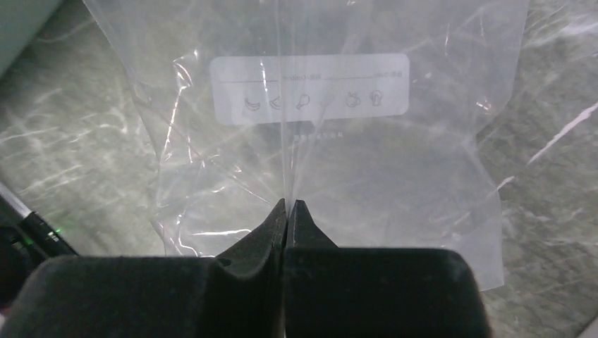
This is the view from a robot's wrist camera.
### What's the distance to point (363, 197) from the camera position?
246 mm

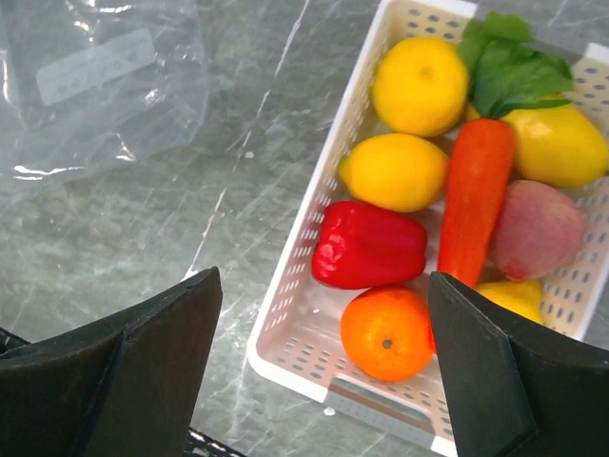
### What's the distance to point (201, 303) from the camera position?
129 mm

